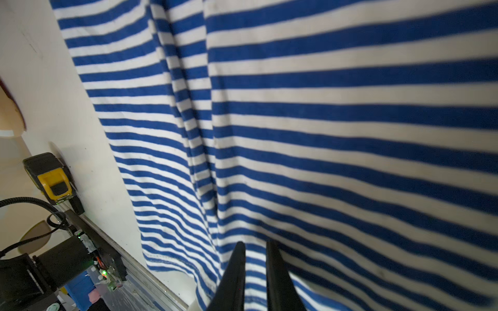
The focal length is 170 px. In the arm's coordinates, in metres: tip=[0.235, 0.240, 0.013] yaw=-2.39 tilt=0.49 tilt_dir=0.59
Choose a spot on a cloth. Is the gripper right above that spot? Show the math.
Cloth: at (299, 122)
Spot straight below the gripper: (258, 241)
Gap right in the image ≈ 0.017 m
Gap up in the image ≈ 0.069 m
Image right, in the arm's axes = (cos(yaw), sin(yaw)) = (cos(-2.39), sin(-2.39)) = (-0.731, -0.683)
Image up, in the arm's axes = (-sin(yaw), cos(yaw)) = (0.683, -0.731)
Move = gap right × image right + gap up × image up = 0.017 × (-0.731, -0.683) + 0.069 × (0.683, -0.731) = (0.035, -0.062) m
Target = tip + move = (0.235, 0.240) + (0.035, -0.062) = (0.270, 0.178) m
Distance to move = √(0.035² + (-0.062)²) = 0.071 m
Lined up (within 0.02 m)? 0.071 ≥ 0.02, so no
